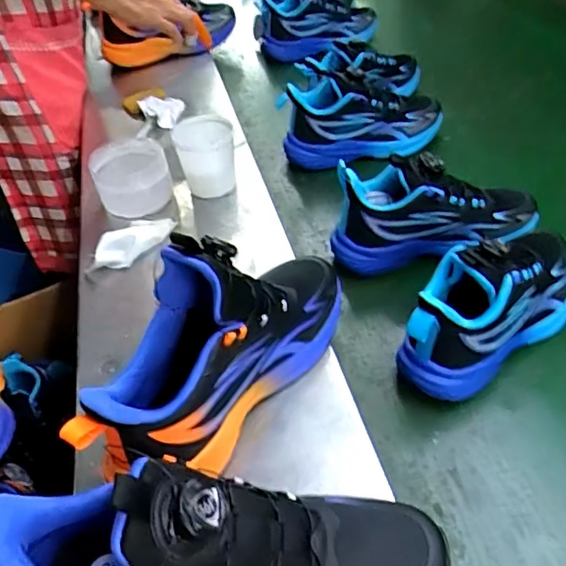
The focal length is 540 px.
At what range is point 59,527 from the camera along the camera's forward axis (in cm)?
32.6

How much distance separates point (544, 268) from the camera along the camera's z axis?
497 mm

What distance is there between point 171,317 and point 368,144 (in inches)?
17.01

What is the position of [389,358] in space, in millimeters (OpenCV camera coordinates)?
(101, 72, 515)

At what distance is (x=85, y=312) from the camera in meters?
0.568

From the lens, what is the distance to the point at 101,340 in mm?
552

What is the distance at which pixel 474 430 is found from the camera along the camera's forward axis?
452mm

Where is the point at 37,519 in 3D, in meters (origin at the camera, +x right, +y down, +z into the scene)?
(-0.144, 0.139, 0.317)

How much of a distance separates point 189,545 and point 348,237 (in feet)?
1.222

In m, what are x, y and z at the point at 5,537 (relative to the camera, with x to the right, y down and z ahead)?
(-0.149, 0.137, 0.291)

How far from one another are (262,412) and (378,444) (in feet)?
0.332

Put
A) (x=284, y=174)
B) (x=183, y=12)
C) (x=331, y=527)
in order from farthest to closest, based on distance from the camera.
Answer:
(x=183, y=12)
(x=284, y=174)
(x=331, y=527)

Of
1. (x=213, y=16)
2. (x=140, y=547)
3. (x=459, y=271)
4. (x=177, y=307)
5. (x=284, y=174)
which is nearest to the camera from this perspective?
(x=140, y=547)

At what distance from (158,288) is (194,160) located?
0.292 m

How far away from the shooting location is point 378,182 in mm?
569

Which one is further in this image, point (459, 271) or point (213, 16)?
point (213, 16)

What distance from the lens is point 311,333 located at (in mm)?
471

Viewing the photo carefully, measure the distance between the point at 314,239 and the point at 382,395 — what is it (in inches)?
8.87

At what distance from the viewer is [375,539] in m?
0.323

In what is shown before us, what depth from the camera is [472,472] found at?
0.429 metres

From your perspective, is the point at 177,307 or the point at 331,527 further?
the point at 177,307

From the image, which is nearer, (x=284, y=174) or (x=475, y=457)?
(x=475, y=457)

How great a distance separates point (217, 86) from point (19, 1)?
0.322m
